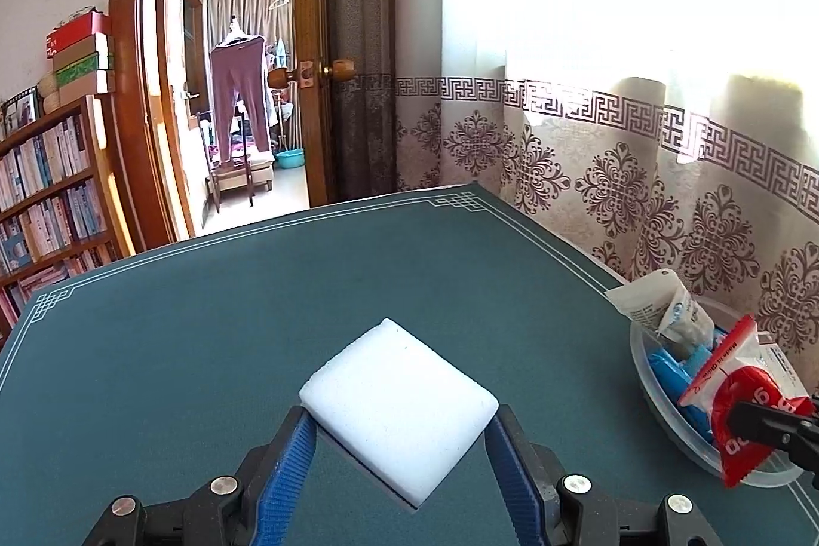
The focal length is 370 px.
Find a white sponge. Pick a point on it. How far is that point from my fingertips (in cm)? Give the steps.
Where the fingertips would meet: pixel (402, 413), depth ≈ 13.1 cm
White sponge: pixel (388, 399), depth ≈ 11.2 cm
Forward = object depth − fingertip depth = 11.2 − 13.1 = -1.9 cm
Right of the fingertips ≈ -0.4 cm
Down from the fingertips ≈ -1.0 cm
Total distance = √(forward² + right² + down²) = √((-1.9)² + (-0.4)² + (-1.0)²) = 2.2 cm
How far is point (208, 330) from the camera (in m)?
0.312
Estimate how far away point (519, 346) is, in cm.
29.9
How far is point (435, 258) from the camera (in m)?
0.408
